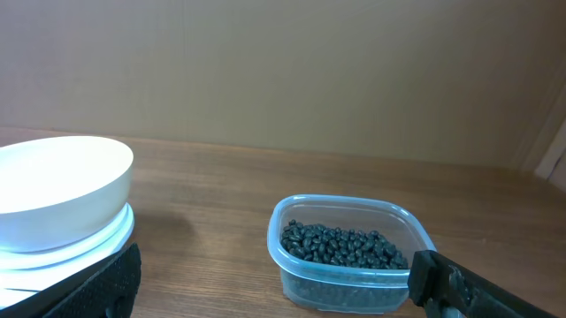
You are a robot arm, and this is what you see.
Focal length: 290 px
Lining up the fingers on the white scale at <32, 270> means moving them 9 in to the left and 6 in down.
The approach depth from the fingertips to the white scale is about 5 in.
The fingertips would draw even with the white bowl at <65, 173> after a forward move of 10 in.
In the photo, the white bowl at <65, 173> is found to the left of the gripper.
